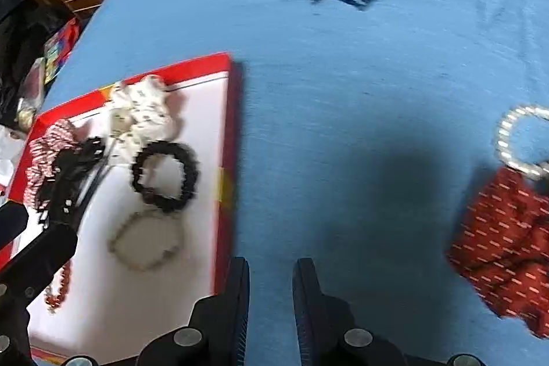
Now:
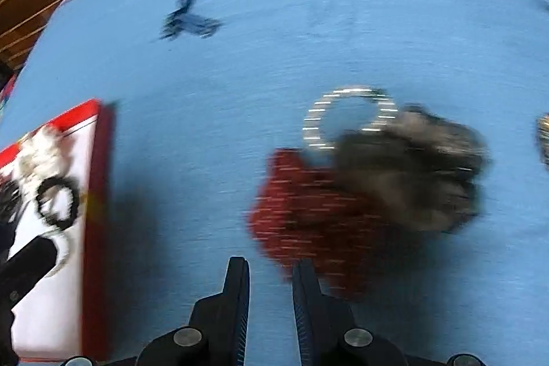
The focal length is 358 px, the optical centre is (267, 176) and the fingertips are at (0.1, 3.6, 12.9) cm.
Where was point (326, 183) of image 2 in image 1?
out of view
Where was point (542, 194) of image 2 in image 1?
out of view
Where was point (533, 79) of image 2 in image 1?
out of view
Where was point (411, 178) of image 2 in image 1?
out of view
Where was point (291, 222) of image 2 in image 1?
[515, 251]
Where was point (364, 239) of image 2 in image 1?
out of view
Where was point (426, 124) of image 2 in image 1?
out of view
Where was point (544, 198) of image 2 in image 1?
out of view
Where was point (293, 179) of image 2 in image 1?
[521, 205]
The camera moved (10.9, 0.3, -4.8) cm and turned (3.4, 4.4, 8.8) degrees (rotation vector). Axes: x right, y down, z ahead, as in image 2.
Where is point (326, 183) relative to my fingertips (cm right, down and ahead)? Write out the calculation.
Same point in image 1: out of view, so can't triangulate
Depth ~ 19.8 cm
Right of the camera = (x - centre x) * depth / focal length = (326 - 267) * 19.8 / 358 = 3.3 cm
Down from the camera = (y - centre y) * depth / focal length = (183 - 176) * 19.8 / 358 = 0.4 cm
From the fingertips = (right, down, depth) - fingertips = (3.3, 0.4, 19.8) - (0.1, 3.6, 12.9) = (3.2, -3.2, 6.9) cm
If I closed now, would that point be between the fingertips? no
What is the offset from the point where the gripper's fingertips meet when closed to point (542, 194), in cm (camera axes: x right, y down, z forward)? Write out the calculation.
Same point in image 1: out of view, so can't triangulate
Depth ~ 19.2 cm
Right of the camera ~ 18.9 cm
Down from the camera ~ 1.2 cm
From the fingertips = (right, down, depth) - fingertips = (18.9, 1.2, 19.2) - (0.1, 3.6, 12.9) = (18.8, -2.4, 6.3) cm
If I closed now, would that point be between the fingertips? no
